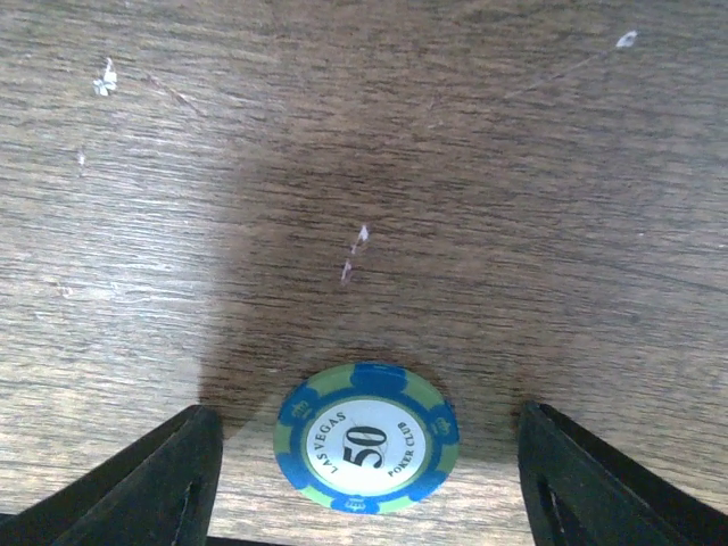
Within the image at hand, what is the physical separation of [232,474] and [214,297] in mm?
46

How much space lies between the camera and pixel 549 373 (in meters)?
0.091

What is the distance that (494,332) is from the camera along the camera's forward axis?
87 millimetres

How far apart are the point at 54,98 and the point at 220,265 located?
0.038m

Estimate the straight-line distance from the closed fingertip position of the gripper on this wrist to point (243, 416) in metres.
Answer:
0.027

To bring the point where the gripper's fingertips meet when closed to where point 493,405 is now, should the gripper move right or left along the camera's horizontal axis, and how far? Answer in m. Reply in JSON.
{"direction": "right", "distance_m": 0.026}

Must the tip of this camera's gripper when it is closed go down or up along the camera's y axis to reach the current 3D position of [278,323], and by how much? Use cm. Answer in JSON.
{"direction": "up", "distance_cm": 2.4}

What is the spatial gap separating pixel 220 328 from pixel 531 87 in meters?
0.071

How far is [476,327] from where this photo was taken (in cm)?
8.7

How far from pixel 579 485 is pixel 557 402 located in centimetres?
3.2

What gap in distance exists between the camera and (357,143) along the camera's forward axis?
74mm

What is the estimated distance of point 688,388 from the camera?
9.2 centimetres

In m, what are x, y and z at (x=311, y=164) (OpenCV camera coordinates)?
(-0.009, -0.018, 0.075)

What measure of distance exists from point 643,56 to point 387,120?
0.041 m

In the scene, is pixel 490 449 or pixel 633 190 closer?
pixel 633 190

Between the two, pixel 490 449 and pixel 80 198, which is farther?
pixel 490 449

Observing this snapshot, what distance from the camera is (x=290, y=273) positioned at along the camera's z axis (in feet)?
0.273

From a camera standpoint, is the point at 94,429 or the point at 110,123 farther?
the point at 94,429

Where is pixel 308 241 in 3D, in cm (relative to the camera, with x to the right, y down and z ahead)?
(-1.0, -0.6, 8.1)

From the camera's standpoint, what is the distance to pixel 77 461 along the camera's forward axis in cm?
10.2

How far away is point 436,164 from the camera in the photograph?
0.075 metres

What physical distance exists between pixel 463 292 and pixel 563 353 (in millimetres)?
25

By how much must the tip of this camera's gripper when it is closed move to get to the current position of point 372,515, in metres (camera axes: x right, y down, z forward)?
(0.001, 0.025, 0.012)

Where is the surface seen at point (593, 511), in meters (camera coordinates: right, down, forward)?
(0.031, 0.032, 0.059)

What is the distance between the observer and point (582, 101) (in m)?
0.071
